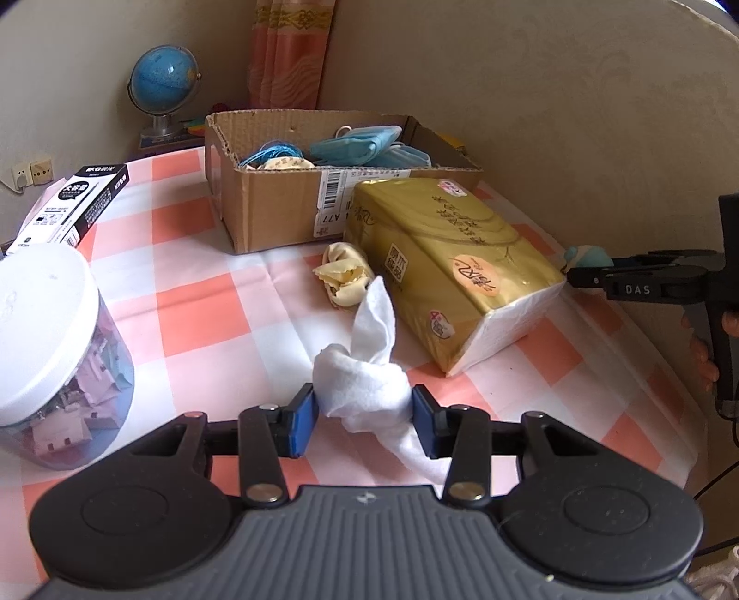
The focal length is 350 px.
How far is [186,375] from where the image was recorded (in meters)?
0.170

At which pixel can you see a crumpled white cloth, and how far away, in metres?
(365, 369), 0.126 metres

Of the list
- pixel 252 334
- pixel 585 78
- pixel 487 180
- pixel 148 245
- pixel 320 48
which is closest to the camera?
pixel 252 334

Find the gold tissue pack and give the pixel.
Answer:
(453, 263)

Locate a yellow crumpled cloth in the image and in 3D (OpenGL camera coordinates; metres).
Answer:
(344, 279), at (-0.012, 0.018, -0.199)

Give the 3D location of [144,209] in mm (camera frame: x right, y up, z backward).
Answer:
(-205, 93, -260)

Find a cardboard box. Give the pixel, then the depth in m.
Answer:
(277, 208), 0.222 m

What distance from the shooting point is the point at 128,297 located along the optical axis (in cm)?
19.4

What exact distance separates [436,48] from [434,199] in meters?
0.408

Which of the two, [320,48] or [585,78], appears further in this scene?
[320,48]

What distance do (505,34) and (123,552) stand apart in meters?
0.556

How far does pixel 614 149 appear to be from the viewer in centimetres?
27.7

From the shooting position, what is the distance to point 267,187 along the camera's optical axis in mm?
205

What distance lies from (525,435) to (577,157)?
0.378 metres

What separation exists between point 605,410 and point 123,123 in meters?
1.313

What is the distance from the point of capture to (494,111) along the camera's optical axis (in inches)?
15.55

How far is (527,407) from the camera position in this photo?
199mm

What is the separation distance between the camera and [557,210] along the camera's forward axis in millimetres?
365

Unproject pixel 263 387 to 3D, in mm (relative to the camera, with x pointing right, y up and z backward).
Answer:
(-55, -41, -176)

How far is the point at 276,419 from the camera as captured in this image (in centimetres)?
10.2

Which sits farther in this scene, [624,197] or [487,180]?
[487,180]

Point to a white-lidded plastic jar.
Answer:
(50,351)

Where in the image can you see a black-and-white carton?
(74, 208)
